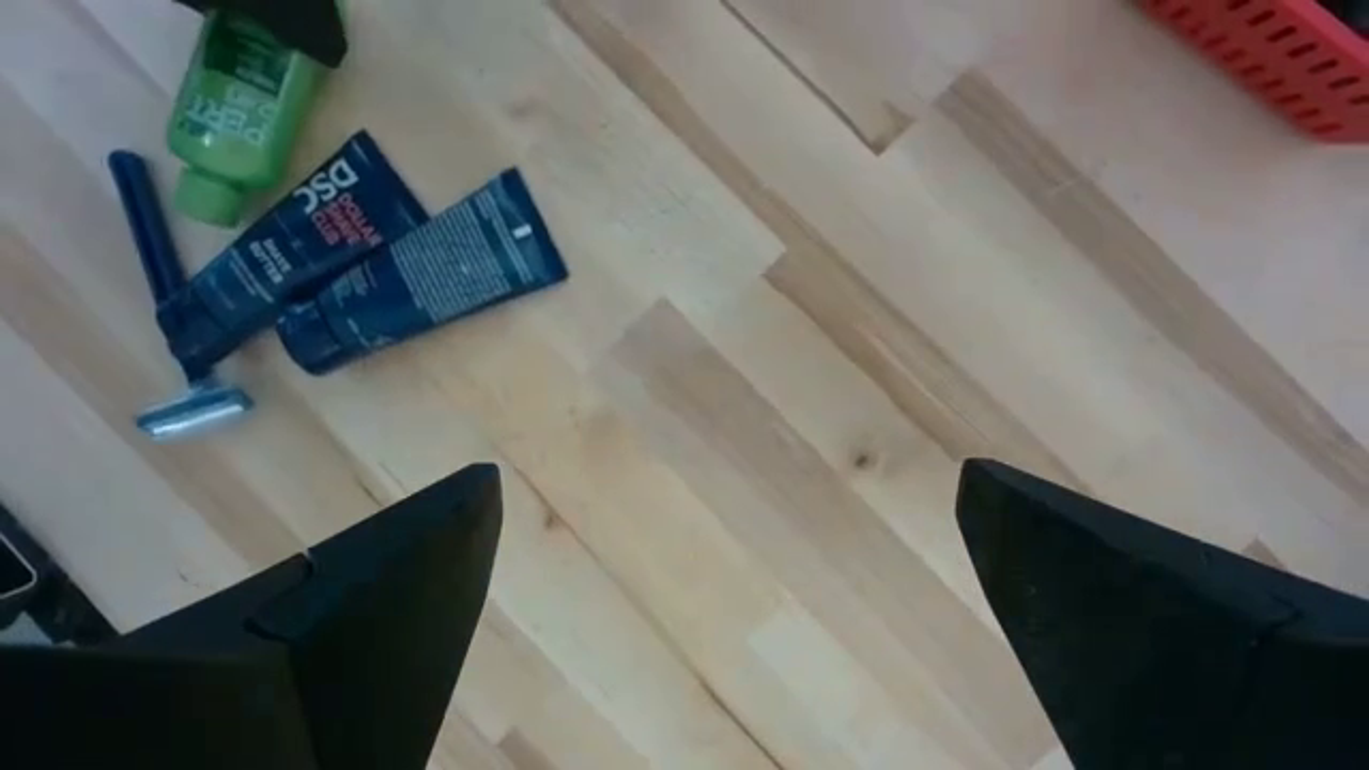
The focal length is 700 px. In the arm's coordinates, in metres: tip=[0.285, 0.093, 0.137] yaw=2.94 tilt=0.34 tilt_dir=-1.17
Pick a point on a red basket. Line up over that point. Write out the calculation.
Red basket: at (1275, 41)
Going straight down, the gripper lands at: (793, 403)
Error right in the image ≈ 0.132 m
Error up in the image ≈ 0.108 m
Image right, in the arm's axes = (cos(yaw), sin(yaw)) = (cos(2.94), sin(2.94)) = (-0.980, 0.200)
Image up, in the arm's axes = (-sin(yaw), cos(yaw)) = (-0.200, -0.980)
Move = error right × image right + error up × image up = 0.132 × (-0.980, 0.200) + 0.108 × (-0.200, -0.980) = (-0.151, -0.079) m
Goal = tip + move = (0.285, 0.093) + (-0.151, -0.079) = (0.134, 0.014) m
Distance to move = √((-0.151)² + (-0.079)²) = 0.170 m
Already lined up (within 0.02 m)? 0.170 ≥ 0.02, so no
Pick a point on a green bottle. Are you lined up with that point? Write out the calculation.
Green bottle: at (249, 84)
Going straight down, the gripper lands at: (793, 403)
Error right in the image ≈ -0.194 m
Error up in the image ≈ 0.115 m
Image right, in the arm's axes = (cos(yaw), sin(yaw)) = (cos(2.94), sin(2.94)) = (-0.980, 0.200)
Image up, in the arm's axes = (-sin(yaw), cos(yaw)) = (-0.200, -0.980)
Move = error right × image right + error up × image up = -0.194 × (-0.980, 0.200) + 0.115 × (-0.200, -0.980) = (0.167, -0.152) m
Goal = tip + move = (0.285, 0.093) + (0.167, -0.152) = (0.452, -0.059) m
Distance to move = √(0.167² + (-0.152)²) = 0.226 m
Lined up (within 0.02 m)? 0.226 ≥ 0.02, so no
